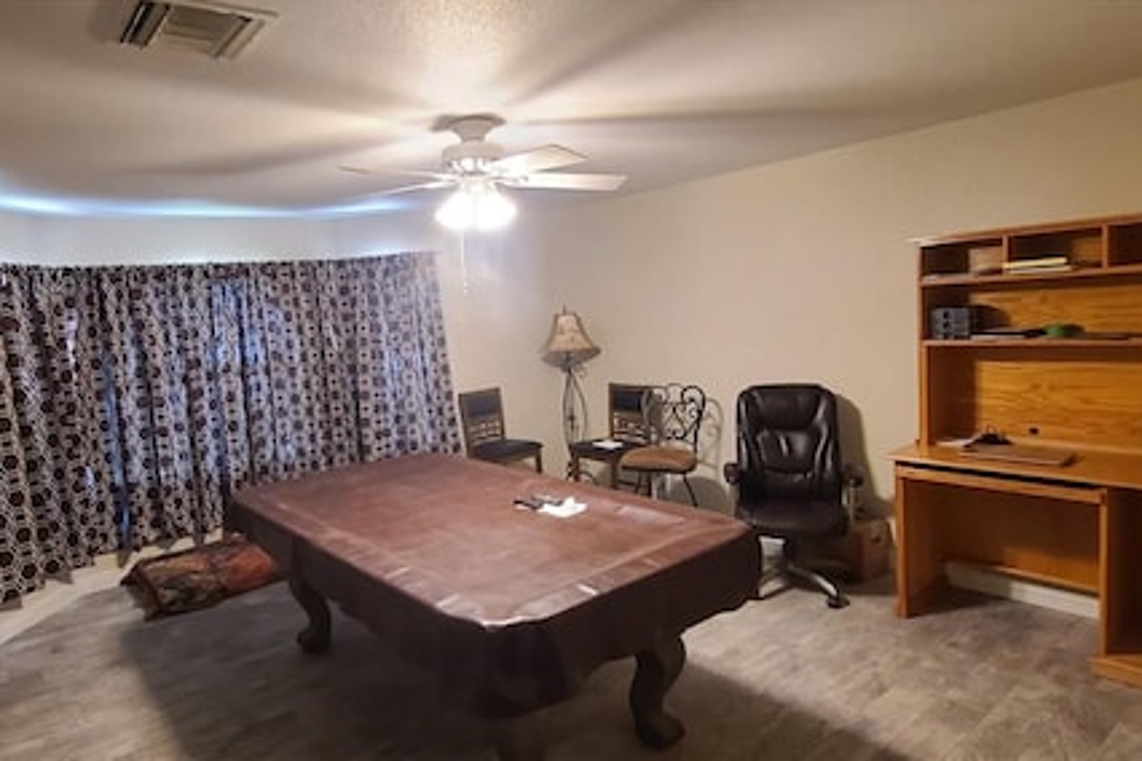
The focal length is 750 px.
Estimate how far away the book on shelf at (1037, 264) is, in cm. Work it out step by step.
Opposite edges: (1002, 266), (1071, 262)
True size: about 27.7 cm
Size in the image = sqrt((1071 - 1002)^2 + (266 - 262)^2) = 69 px
Distance = focal length * true size / size in the image = 750 * 27.7 / 69 = 301.1 cm
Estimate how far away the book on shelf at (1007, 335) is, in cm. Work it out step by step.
Opposite edges: (971, 335), (1044, 333)
True size: about 31.3 cm
Size in the image = sqrt((1044 - 971)^2 + (335 - 333)^2) = 73 px
Distance = focal length * true size / size in the image = 750 * 31.3 / 73 = 321.6 cm
